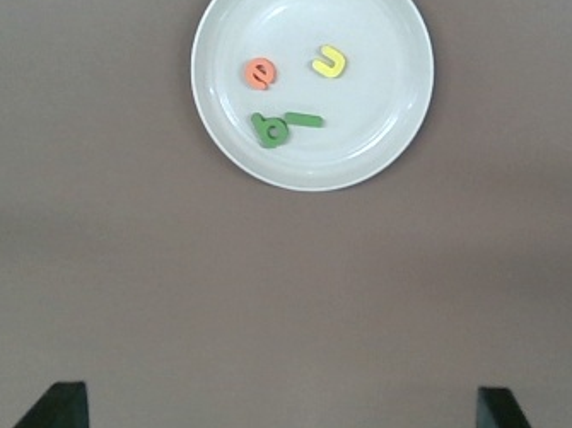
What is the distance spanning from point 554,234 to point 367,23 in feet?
0.827

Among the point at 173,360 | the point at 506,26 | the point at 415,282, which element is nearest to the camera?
the point at 506,26

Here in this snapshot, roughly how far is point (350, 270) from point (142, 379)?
0.754ft

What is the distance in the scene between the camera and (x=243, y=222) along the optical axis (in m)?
0.602

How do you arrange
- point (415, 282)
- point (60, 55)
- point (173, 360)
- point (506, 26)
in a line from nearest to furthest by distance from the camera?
point (506, 26) → point (60, 55) → point (415, 282) → point (173, 360)

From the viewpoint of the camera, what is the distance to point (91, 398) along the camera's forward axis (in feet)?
2.199

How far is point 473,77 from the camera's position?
1.791 feet

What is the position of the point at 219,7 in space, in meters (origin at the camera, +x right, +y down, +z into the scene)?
(-0.053, -0.166, 0.525)

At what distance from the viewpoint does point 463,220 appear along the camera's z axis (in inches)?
23.03

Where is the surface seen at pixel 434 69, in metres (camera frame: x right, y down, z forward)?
(0.126, -0.123, 0.546)

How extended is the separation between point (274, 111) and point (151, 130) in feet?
0.361

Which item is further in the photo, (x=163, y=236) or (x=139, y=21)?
(x=163, y=236)

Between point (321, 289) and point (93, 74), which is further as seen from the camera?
point (321, 289)

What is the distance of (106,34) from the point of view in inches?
22.04

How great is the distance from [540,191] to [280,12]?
0.275 meters

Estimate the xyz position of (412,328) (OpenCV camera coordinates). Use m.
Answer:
(0.118, 0.106, 0.620)

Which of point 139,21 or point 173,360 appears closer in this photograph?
point 139,21

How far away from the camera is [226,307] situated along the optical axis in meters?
0.629

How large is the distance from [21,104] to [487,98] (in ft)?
1.325

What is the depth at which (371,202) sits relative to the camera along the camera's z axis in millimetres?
587

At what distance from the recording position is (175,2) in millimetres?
547

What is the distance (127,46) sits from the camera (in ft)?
1.843

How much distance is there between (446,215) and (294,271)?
0.482ft
